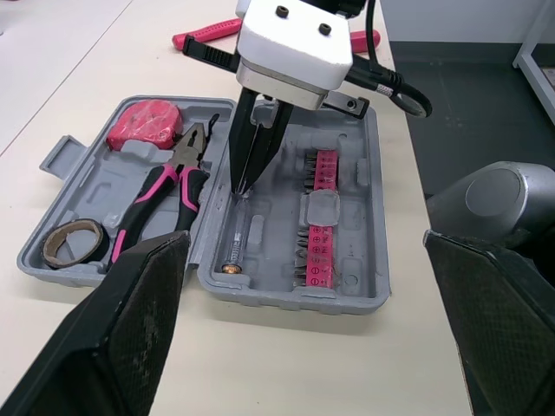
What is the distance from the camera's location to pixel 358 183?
0.872 feet

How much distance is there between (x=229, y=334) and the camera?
21.0 cm

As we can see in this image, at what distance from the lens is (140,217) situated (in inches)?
10.07

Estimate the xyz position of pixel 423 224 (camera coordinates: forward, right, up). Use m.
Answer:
(0.260, 0.110, -0.012)

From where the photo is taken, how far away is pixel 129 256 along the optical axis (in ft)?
0.247

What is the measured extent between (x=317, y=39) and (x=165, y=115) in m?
0.225

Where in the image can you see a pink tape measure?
[142,124]

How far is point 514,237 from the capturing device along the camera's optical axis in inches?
13.34

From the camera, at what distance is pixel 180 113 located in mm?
337

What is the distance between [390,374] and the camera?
195 millimetres

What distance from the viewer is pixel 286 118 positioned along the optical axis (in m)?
0.216

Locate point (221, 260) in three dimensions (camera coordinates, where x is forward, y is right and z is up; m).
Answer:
(0.230, -0.039, -0.035)

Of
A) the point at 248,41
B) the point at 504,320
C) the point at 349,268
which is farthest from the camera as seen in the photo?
the point at 349,268

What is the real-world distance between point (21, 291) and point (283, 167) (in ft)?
0.690

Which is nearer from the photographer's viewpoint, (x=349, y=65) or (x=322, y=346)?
(x=349, y=65)

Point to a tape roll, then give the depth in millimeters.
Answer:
(73, 243), 252 millimeters

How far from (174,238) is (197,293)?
0.149m

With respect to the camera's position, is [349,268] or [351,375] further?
[349,268]

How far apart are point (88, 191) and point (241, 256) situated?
15.1cm
